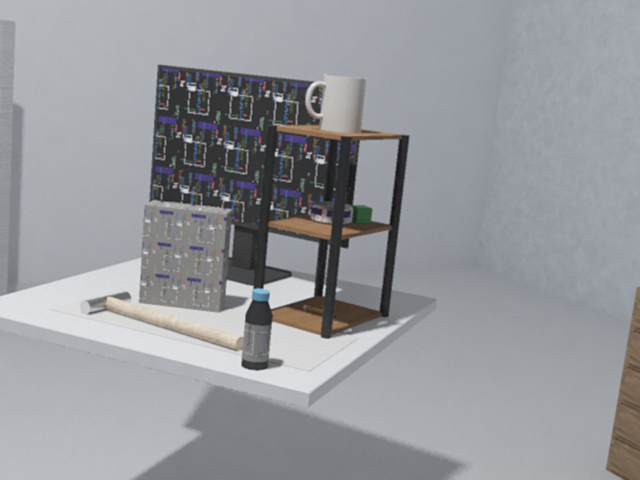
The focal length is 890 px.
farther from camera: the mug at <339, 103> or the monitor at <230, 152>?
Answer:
The monitor is the farther one.
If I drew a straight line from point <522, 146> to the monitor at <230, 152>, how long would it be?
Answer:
Around 3.79 meters, point to point.
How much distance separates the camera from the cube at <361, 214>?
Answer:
About 1.82 meters.
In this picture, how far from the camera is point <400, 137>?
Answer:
It's 1.80 meters away.
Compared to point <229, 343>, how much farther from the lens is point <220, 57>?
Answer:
Close to 3.19 meters.
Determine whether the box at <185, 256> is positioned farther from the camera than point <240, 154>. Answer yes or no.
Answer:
no
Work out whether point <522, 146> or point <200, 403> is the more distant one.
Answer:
Point <522, 146> is further.
